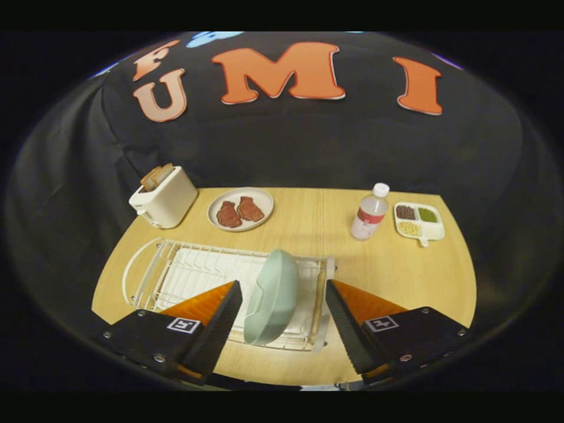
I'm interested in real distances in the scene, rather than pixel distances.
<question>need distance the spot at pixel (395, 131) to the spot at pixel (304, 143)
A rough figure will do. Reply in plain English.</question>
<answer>distance from the spot at pixel (395, 131) to the spot at pixel (304, 143) is roughly 11in</answer>
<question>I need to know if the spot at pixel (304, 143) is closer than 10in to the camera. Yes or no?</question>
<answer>No</answer>
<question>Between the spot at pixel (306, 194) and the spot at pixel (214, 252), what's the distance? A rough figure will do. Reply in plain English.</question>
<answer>The estimated distance from the spot at pixel (214, 252) to the spot at pixel (306, 194) is 13in.</answer>
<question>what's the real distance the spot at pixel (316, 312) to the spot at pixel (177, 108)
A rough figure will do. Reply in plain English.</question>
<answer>A straight line from the spot at pixel (316, 312) to the spot at pixel (177, 108) would be 29in long.</answer>
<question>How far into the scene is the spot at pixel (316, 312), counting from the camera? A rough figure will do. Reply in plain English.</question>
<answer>In camera coordinates, the spot at pixel (316, 312) has a depth of 13in.</answer>
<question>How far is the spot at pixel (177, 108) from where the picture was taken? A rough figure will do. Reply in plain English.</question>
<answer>The spot at pixel (177, 108) is at a depth of 18in.</answer>
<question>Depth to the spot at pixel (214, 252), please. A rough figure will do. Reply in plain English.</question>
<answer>In this image, the depth of the spot at pixel (214, 252) is roughly 17in.</answer>
